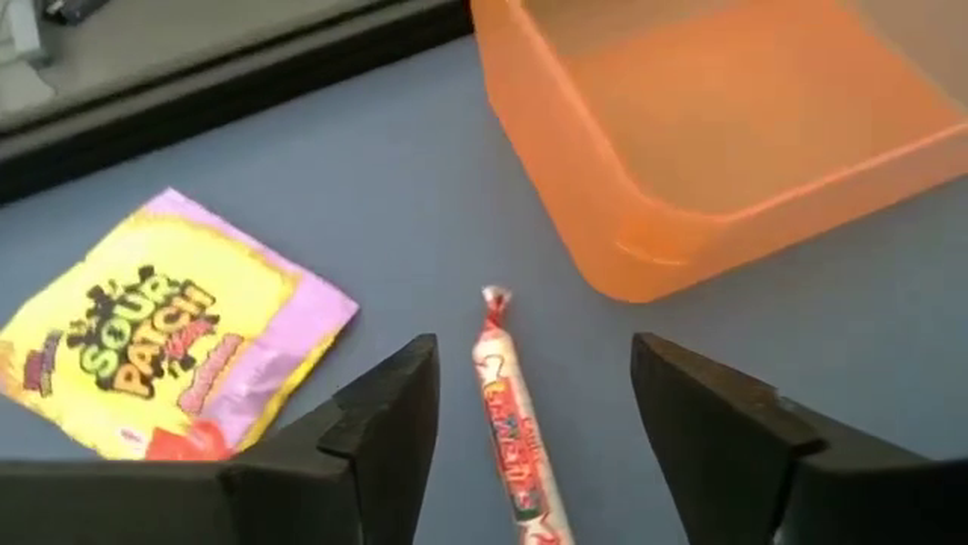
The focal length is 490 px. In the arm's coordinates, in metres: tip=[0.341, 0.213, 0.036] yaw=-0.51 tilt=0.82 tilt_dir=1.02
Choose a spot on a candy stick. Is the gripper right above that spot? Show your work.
Candy stick: pixel (513, 417)
Going straight down, the gripper lands at: (520, 393)
Offset right in the image ≈ -0.002 m
Offset up in the image ≈ -0.005 m
Image right, in the arm's axes = (cos(yaw), sin(yaw)) = (cos(-0.51), sin(-0.51)) = (0.873, -0.488)
Image up, in the arm's axes = (-sin(yaw), cos(yaw)) = (0.488, 0.873)
Move = offset right × image right + offset up × image up = -0.002 × (0.873, -0.488) + (-0.005) × (0.488, 0.873) = (-0.004, -0.003) m
Goal = tip + move = (0.341, 0.213) + (-0.004, -0.003) = (0.337, 0.210) m
Length of the move = √((-0.004)² + (-0.003)²) = 0.005 m
Lined up (within 0.02 m)? 0.005 < 0.02, so yes
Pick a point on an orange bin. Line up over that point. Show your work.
Orange bin: pixel (726, 138)
Going straight down, the gripper lands at: (520, 393)
Offset right in the image ≈ 0.079 m
Offset up in the image ≈ 0.095 m
Image right, in the arm's axes = (cos(yaw), sin(yaw)) = (cos(-0.51), sin(-0.51)) = (0.873, -0.488)
Image up, in the arm's axes = (-sin(yaw), cos(yaw)) = (0.488, 0.873)
Move = offset right × image right + offset up × image up = 0.079 × (0.873, -0.488) + 0.095 × (0.488, 0.873) = (0.115, 0.044) m
Goal = tip + move = (0.341, 0.213) + (0.115, 0.044) = (0.456, 0.257) m
Length of the move = √(0.115² + 0.044²) = 0.123 m
Lined up to begin with (within 0.02 m)? 0.123 ≥ 0.02, so no
